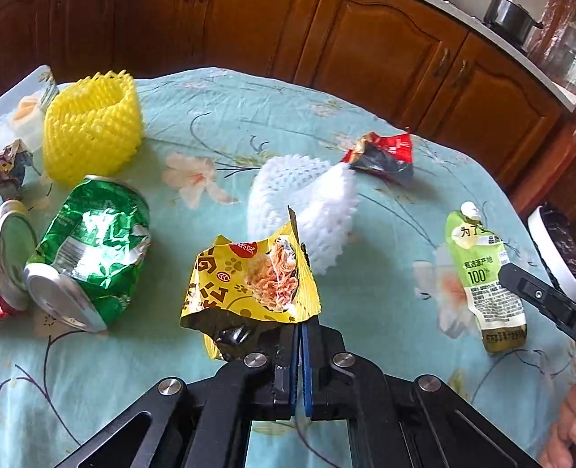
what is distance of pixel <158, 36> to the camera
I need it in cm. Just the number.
81.1

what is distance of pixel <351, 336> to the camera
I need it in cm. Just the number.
15.8

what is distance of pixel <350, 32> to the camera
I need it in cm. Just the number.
66.9

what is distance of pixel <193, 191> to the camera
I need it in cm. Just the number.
20.2

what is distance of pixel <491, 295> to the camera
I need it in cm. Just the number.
16.8

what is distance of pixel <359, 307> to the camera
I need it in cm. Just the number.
17.3

